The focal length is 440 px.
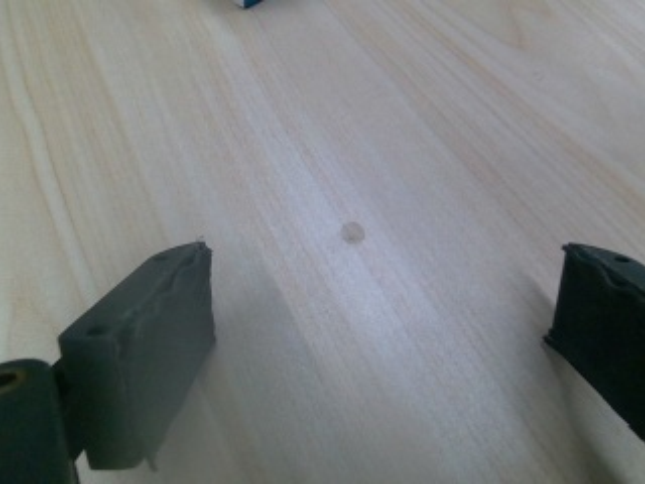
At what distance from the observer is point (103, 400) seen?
0.200 ft

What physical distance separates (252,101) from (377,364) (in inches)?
3.57

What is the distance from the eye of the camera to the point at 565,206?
0.380 feet

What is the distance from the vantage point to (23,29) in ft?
0.540

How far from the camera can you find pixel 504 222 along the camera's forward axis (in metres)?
0.114

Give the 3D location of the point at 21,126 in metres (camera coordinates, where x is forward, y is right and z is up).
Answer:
(0.141, -0.094, 0.036)

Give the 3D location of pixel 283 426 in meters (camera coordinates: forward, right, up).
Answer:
(0.094, -0.008, -0.039)

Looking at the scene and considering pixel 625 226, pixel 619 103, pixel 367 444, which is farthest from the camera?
pixel 619 103

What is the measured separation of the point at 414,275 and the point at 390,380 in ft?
0.087

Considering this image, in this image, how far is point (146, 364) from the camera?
0.218 feet

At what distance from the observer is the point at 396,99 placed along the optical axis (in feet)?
0.454

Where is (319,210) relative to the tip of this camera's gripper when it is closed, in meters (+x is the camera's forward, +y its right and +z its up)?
(0.008, -0.016, 0.015)

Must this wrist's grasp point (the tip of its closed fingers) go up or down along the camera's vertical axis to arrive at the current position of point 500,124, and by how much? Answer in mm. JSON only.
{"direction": "up", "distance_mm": 43}

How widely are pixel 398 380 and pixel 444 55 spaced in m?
0.110

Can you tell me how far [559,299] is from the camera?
8.6 cm

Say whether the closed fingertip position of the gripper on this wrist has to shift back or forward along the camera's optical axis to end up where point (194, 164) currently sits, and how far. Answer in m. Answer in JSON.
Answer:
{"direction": "forward", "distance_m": 0.018}

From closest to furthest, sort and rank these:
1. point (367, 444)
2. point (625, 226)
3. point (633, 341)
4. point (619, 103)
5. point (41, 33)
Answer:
point (633, 341), point (367, 444), point (625, 226), point (619, 103), point (41, 33)

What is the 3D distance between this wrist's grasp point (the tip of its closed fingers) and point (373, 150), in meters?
0.038

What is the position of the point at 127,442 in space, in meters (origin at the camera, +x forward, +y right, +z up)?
(0.063, -0.027, -0.028)

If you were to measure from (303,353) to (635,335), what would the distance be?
65 millimetres

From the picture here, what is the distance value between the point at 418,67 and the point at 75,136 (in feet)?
0.364

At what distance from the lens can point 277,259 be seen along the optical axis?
0.113 metres

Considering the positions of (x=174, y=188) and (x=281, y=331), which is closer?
(x=281, y=331)

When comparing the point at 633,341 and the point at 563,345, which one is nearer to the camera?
the point at 633,341

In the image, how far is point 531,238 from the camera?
112mm

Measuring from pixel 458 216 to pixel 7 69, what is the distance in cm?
15.8

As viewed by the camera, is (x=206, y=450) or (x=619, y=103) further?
(x=619, y=103)
